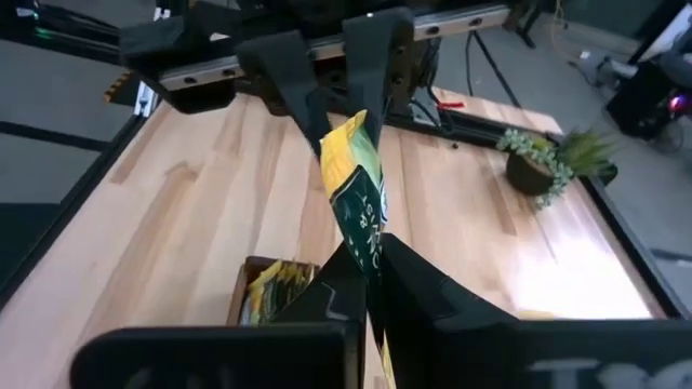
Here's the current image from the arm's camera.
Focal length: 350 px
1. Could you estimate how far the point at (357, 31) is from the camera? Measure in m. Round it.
0.14 meters
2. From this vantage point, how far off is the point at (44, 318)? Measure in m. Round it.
0.29 meters
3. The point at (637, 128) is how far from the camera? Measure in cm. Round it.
278 centimeters
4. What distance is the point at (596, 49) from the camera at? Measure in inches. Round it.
163 inches
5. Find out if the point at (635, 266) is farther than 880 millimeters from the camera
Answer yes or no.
no
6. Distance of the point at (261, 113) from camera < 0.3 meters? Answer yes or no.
no
